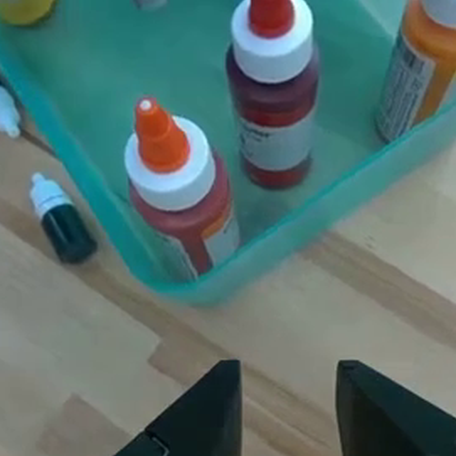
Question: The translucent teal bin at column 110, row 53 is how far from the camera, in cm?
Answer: about 29.4 cm

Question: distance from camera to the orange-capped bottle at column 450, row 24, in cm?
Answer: about 19.2 cm

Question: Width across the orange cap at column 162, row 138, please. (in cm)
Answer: about 1.3 cm

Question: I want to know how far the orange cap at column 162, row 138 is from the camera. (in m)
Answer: about 0.158 m

